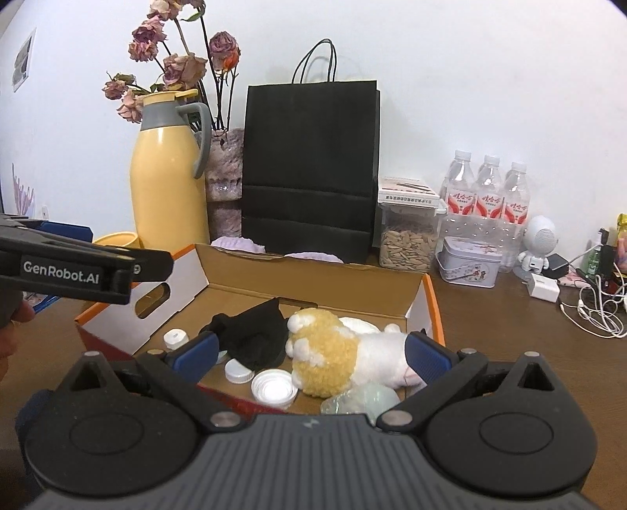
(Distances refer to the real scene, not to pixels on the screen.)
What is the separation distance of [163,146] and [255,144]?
0.18 metres

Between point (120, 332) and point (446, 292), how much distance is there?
0.46m

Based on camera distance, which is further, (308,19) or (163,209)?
(308,19)

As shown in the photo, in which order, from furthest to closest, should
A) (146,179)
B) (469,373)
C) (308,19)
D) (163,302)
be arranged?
(308,19)
(146,179)
(163,302)
(469,373)

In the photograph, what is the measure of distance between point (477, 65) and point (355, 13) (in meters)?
0.27

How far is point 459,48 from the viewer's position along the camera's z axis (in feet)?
1.35

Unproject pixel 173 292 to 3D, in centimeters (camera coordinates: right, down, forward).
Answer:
(-18.4, 4.0, 35.6)

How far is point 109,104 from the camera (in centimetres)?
69.3

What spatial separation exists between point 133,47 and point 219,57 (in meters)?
0.24

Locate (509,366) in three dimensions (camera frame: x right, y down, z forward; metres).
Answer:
(0.066, 0.035, 0.077)

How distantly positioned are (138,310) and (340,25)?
63.3cm

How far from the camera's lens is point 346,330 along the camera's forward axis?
0.25m

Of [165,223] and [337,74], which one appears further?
[337,74]

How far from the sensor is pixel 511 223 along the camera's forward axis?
0.47 meters

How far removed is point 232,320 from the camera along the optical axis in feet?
0.85

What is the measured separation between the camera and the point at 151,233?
437mm

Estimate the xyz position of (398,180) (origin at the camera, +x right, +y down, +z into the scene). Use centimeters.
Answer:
(16.2, -15.3, 51.9)

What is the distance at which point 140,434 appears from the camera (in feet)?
0.14

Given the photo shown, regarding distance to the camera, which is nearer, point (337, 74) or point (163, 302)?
point (163, 302)

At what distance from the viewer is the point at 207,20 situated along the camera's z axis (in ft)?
1.70

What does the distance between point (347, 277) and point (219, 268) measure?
0.18m

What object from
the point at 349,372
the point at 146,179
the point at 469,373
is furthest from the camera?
the point at 146,179

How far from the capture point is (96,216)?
2.938ft
